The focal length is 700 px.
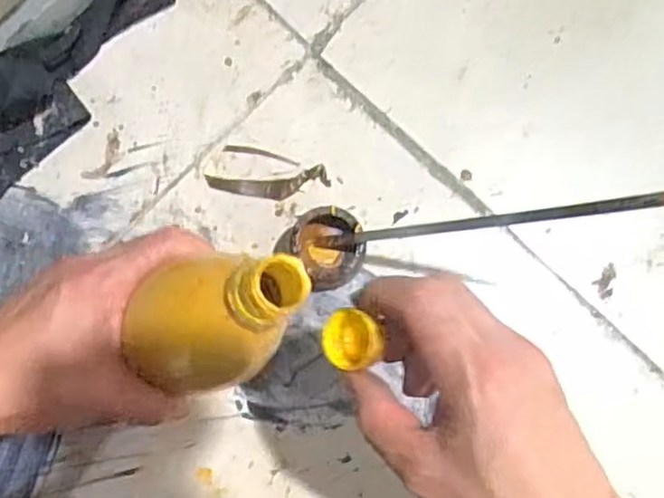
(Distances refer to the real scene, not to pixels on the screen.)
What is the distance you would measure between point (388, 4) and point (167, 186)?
23.4cm

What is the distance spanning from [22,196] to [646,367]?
0.507 meters

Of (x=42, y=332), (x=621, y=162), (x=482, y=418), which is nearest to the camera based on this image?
(x=482, y=418)

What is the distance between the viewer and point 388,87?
56.9 centimetres

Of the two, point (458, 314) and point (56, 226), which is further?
point (56, 226)

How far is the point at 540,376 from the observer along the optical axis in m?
0.290

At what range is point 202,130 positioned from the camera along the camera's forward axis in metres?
0.570

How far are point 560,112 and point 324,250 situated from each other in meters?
0.217

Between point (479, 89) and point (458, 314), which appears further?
point (479, 89)

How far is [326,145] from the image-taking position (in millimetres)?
566

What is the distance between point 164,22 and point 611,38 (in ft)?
1.209

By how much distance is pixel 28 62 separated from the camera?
540mm

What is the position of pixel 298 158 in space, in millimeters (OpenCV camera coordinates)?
(-27, -73, 564)

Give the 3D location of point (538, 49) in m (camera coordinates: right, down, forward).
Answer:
(0.168, -0.162, 0.569)

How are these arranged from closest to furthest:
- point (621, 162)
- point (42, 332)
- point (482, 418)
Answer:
point (482, 418)
point (42, 332)
point (621, 162)

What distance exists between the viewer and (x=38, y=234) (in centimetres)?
56.2

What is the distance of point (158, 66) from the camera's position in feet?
1.895

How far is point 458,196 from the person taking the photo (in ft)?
1.834

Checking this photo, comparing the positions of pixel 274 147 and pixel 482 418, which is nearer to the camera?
pixel 482 418

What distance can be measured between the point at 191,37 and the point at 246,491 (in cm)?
36.7

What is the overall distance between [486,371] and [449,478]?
4.8 cm

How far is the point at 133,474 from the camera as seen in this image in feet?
1.755

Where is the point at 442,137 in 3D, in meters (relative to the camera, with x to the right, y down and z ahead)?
(0.089, -0.090, 0.564)
